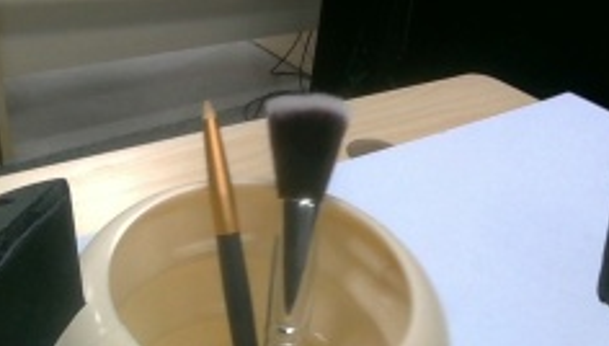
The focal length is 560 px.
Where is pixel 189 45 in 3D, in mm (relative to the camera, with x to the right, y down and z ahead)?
(-334, -370, 1599)

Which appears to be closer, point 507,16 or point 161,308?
point 161,308

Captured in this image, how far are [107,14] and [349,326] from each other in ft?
4.530

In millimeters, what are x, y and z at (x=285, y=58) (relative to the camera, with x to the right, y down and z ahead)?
(-74, -426, 2063)

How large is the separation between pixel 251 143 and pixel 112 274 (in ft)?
0.962

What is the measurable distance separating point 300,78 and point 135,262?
1.971m

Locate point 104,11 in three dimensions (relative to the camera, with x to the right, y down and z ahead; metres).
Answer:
(-0.502, -0.404, 1.373)

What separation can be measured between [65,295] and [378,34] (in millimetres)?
1451

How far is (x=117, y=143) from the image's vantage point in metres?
1.585

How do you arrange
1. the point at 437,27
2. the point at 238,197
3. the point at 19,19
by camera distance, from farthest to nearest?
the point at 437,27 > the point at 19,19 > the point at 238,197

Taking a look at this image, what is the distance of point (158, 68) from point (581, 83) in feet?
3.928

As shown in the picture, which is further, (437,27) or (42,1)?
(437,27)

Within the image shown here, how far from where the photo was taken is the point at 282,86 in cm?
203.8

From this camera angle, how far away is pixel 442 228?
341 mm

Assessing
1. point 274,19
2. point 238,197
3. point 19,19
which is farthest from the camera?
point 274,19

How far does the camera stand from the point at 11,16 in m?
1.230

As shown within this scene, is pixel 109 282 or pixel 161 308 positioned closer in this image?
pixel 109 282

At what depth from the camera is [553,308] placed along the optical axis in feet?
0.978

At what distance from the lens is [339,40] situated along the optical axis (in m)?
1.426

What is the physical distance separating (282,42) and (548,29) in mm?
1044

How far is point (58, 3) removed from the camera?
1285mm

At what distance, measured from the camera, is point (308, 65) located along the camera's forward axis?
2049 millimetres

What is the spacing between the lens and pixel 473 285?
30.3 cm
